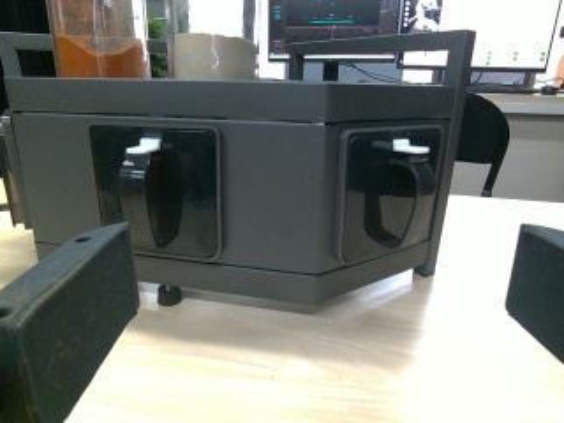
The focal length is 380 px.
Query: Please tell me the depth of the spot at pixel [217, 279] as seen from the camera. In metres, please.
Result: 0.216
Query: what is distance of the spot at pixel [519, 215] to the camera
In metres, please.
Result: 0.408
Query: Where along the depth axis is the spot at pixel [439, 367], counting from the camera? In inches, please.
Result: 7.2
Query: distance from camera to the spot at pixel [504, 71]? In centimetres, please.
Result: 161.2
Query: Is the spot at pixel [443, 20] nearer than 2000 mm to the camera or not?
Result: Yes
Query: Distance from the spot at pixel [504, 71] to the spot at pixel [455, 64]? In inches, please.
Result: 67.4
